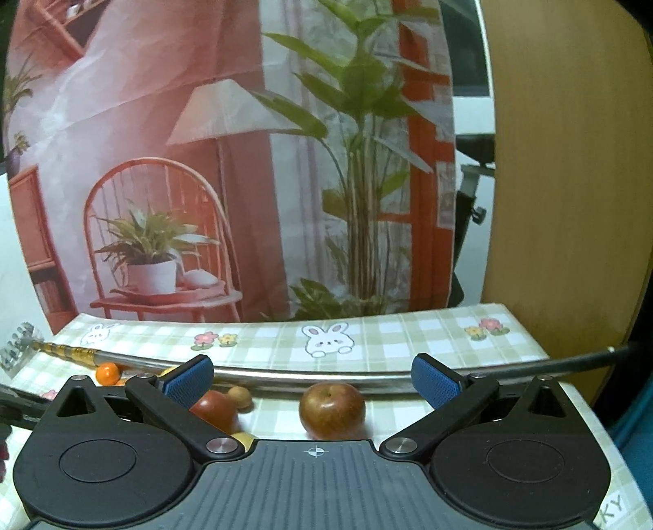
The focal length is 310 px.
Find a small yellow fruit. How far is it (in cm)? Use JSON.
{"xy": [241, 396], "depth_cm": 32.5}
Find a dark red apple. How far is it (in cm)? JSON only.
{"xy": [332, 409], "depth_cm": 25.8}
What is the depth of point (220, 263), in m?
0.662
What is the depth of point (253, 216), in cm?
61.6
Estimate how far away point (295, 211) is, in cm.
61.1
